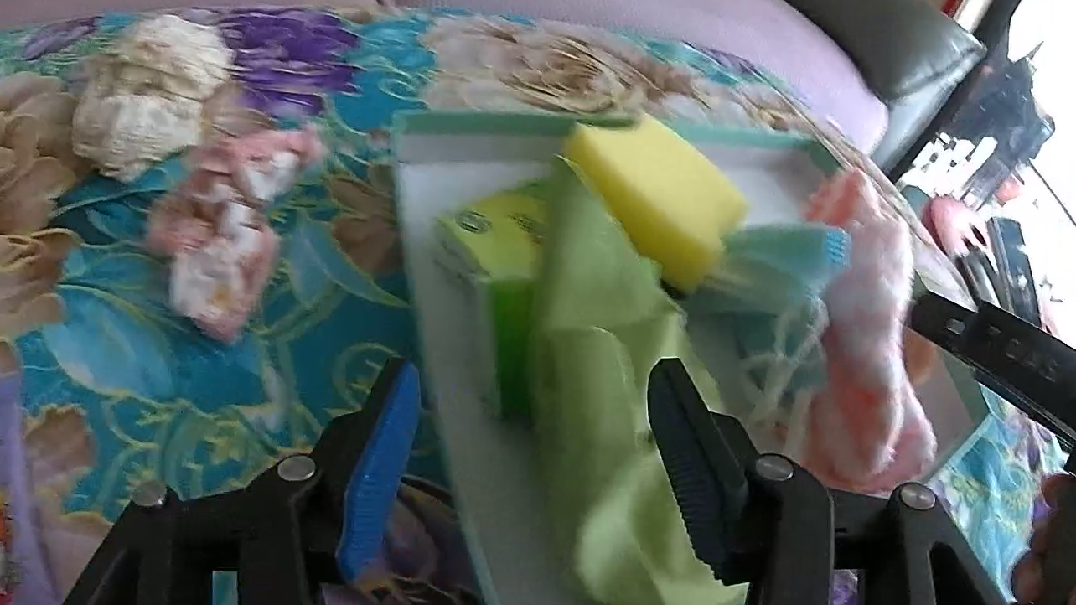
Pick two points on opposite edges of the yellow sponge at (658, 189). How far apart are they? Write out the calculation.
Actual span ≈ 7.3 cm
Opposite edges: (601, 127), (722, 257)
Span in pixels = √((722 - 601)² + (257 - 127)²) = 178 px
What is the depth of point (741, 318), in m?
0.21
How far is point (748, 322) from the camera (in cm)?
20.7
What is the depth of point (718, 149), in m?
0.31
